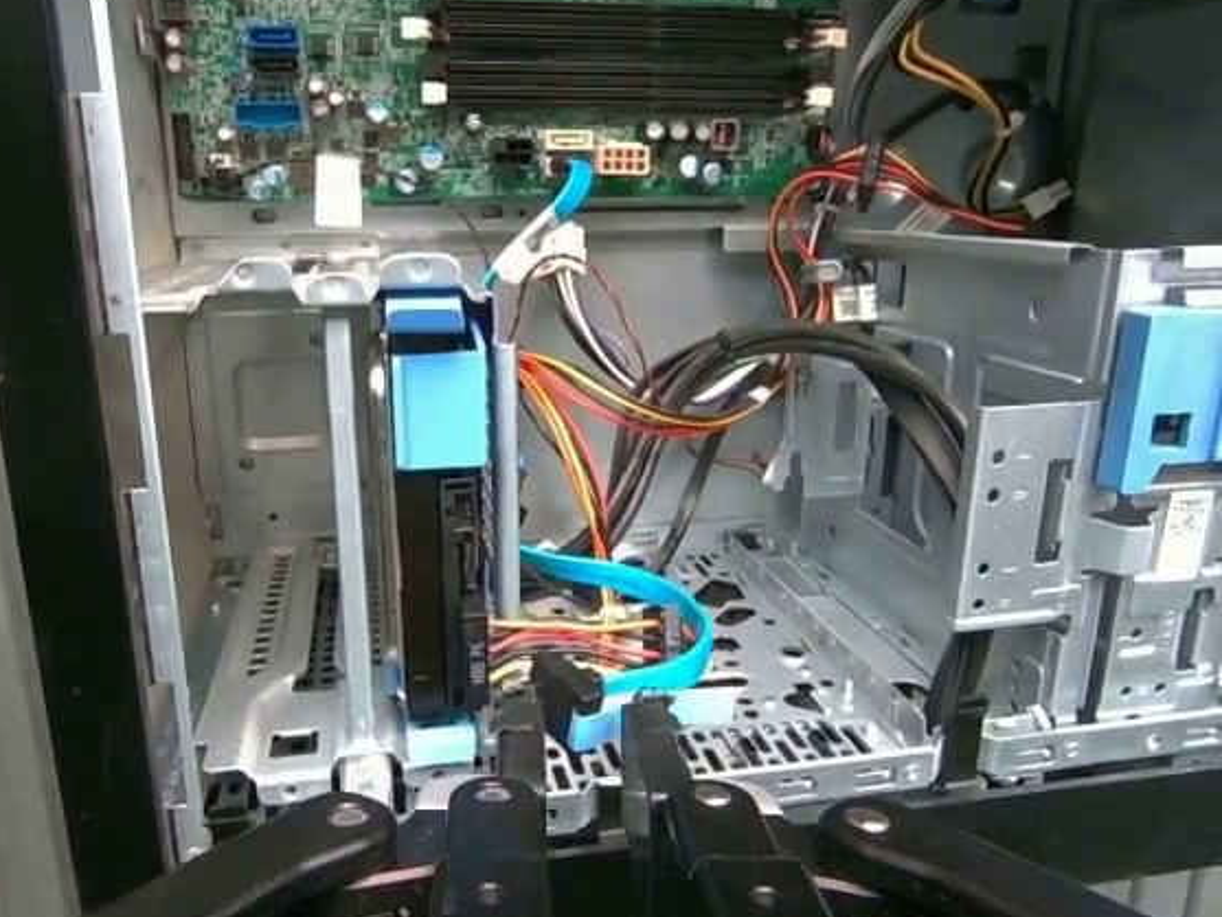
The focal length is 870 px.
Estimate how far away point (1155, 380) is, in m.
0.21
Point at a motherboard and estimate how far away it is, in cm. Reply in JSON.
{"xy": [468, 34], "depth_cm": 30.1}
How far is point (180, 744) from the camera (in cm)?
19.2
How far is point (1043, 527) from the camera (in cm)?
22.6
